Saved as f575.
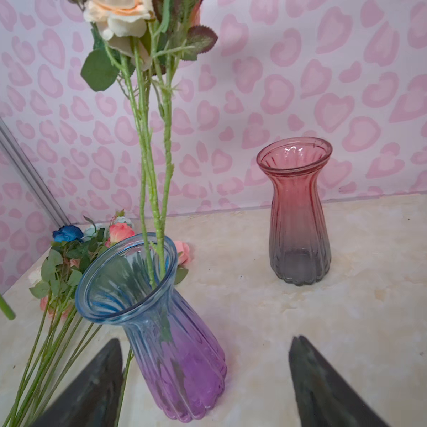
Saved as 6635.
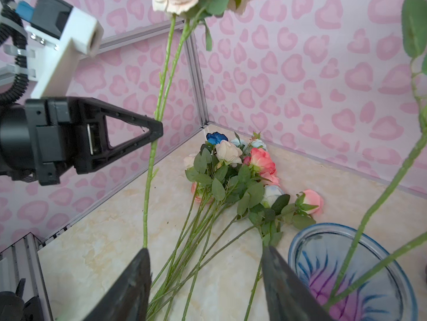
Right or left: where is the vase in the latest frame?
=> right
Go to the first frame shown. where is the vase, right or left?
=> right
